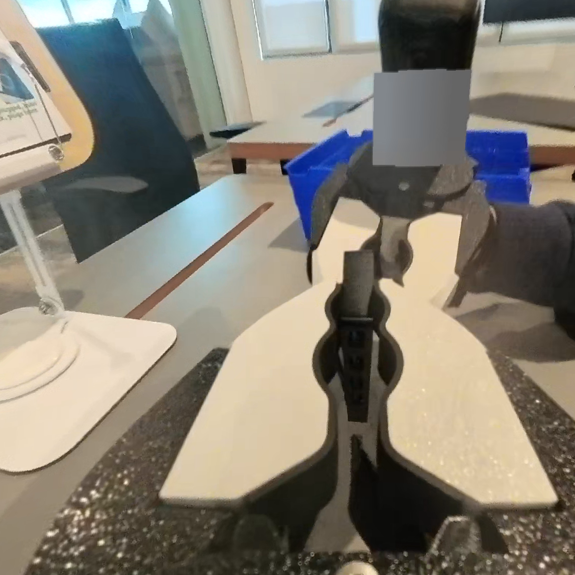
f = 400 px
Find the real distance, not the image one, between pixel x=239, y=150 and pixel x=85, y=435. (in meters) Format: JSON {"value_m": 0.663}
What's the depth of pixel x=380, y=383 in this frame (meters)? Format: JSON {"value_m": 0.304}
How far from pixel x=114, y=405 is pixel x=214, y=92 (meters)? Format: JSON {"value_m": 4.420}
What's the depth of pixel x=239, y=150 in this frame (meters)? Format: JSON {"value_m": 0.854}
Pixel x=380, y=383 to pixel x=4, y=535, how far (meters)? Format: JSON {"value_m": 0.257}
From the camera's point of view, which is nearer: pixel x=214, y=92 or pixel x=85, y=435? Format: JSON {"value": "pixel x=85, y=435"}
